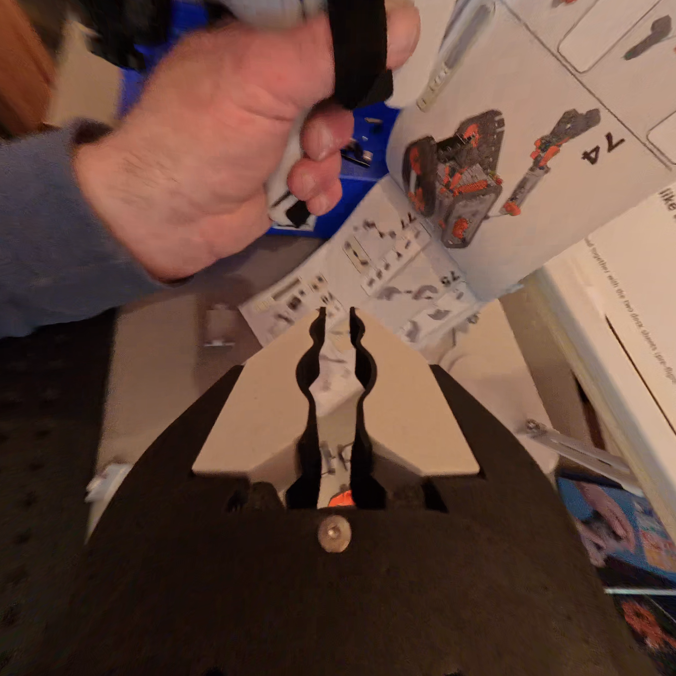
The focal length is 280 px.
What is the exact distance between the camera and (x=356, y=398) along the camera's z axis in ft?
0.924

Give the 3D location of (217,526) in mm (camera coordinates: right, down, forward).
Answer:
(-21, 33, 50)

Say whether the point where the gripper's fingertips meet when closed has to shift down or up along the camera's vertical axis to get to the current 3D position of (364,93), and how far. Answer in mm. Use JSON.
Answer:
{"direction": "up", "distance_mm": 88}

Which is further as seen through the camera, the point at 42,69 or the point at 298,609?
the point at 42,69

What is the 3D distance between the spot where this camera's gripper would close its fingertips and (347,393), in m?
0.146

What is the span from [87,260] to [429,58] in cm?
17.4

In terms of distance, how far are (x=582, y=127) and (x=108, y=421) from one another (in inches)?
13.70

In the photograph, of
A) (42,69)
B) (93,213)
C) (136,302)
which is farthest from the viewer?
(42,69)

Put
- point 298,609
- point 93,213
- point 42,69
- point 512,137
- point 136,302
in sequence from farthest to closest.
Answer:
point 42,69, point 136,302, point 512,137, point 93,213, point 298,609

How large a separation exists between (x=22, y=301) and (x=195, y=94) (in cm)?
12.2

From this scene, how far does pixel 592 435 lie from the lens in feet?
1.103

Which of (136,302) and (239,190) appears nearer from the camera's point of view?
(239,190)

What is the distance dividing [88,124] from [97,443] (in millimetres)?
214

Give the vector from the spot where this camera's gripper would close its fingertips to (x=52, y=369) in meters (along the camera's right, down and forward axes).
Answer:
(-0.213, 0.038, 0.059)

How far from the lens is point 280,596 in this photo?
4.2 cm

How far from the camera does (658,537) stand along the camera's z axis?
0.228 m

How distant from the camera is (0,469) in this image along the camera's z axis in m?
0.190

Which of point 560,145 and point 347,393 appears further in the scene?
point 347,393

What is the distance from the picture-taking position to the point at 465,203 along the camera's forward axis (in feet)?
0.535

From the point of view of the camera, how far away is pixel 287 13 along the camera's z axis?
101 millimetres

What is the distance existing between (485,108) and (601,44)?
0.043 metres

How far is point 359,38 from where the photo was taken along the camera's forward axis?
0.106 metres

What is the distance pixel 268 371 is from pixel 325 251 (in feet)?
0.693

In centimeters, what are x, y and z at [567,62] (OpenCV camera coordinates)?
(9.9, -11.8, 12.2)

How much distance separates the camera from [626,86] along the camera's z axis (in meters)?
0.113

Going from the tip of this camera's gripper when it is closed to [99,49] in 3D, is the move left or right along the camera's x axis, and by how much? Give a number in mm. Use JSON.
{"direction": "left", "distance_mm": 100}

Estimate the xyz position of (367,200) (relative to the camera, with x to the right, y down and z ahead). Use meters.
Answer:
(0.025, -0.114, 0.236)
